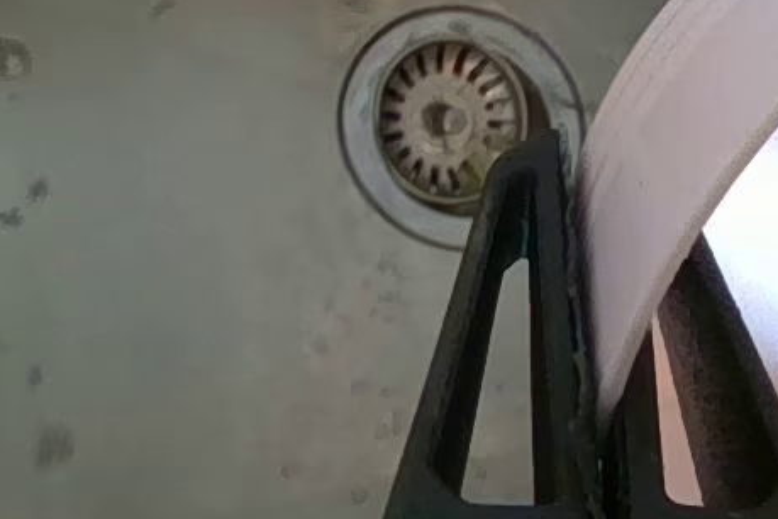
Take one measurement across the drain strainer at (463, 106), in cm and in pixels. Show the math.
True span ≈ 11.3 cm
Edges: (359, 184), (544, 46)
Span in the image = √((544 - 359)² + (184 - 46)²) = 231 px
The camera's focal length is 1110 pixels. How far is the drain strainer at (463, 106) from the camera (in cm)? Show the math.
Depth = focal length · true span / span in the image = 1110 · 11.3 / 231 = 54.3 cm
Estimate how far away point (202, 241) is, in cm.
47.9
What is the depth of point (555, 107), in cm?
52.7
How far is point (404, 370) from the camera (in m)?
0.486
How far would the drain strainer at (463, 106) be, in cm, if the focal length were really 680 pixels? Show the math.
Depth = focal length · true span / span in the image = 680 · 11.3 / 231 = 33.3 cm
